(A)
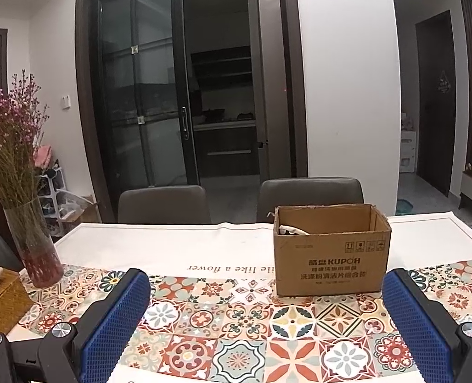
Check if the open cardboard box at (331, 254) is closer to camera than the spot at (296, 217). Yes.
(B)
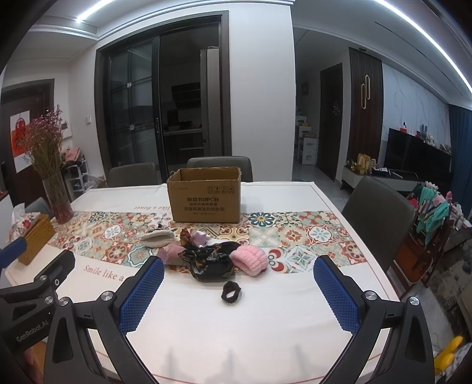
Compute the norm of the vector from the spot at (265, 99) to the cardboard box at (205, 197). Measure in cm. The spot at (265, 99) and the cardboard box at (205, 197) sit about 132.2 centimeters from each other.
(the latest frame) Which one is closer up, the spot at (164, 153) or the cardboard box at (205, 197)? Of the spot at (164, 153) and the cardboard box at (205, 197), the one in front from the camera's view is the cardboard box at (205, 197).
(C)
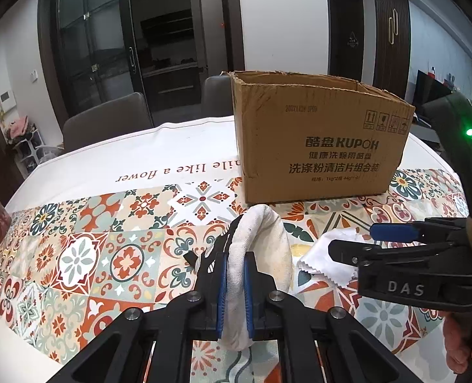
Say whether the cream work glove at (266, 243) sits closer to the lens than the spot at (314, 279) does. Yes.
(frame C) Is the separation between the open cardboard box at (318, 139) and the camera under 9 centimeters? No.
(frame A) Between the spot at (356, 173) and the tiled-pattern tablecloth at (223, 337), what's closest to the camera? When the spot at (356, 173) and the tiled-pattern tablecloth at (223, 337) are compared by distance to the camera, the closer is the tiled-pattern tablecloth at (223, 337).
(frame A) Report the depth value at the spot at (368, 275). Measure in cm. The spot at (368, 275) sits 51.8 centimeters from the camera.
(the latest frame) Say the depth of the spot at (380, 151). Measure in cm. The spot at (380, 151) is at a depth of 20.8 centimeters.
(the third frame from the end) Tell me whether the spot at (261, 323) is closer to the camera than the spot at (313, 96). Yes.
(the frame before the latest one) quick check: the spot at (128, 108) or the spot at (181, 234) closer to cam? Checking the spot at (128, 108) against the spot at (181, 234), the one with less depth is the spot at (181, 234).
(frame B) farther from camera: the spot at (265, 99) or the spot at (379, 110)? Of the spot at (265, 99) and the spot at (379, 110), the more distant from the viewpoint is the spot at (379, 110).
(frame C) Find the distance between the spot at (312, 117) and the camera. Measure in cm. The distance from the camera to the spot at (312, 117) is 18.4 centimeters.
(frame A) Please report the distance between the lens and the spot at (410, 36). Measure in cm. From where the picture was taken, the spot at (410, 36) is about 291.0 centimeters away.
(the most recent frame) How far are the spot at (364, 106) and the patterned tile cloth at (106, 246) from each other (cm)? The 3D distance between the spot at (364, 106) and the patterned tile cloth at (106, 246) comes to 36.0 centimeters.
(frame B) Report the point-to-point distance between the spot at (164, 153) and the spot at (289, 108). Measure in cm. The distance separating the spot at (164, 153) and the spot at (289, 108) is roughly 135.1 centimeters.
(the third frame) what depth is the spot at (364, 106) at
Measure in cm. From the lens, the spot at (364, 106) is about 17.3 centimeters away.
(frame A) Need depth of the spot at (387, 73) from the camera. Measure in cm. From the lens, the spot at (387, 73) is about 139.6 centimeters away.
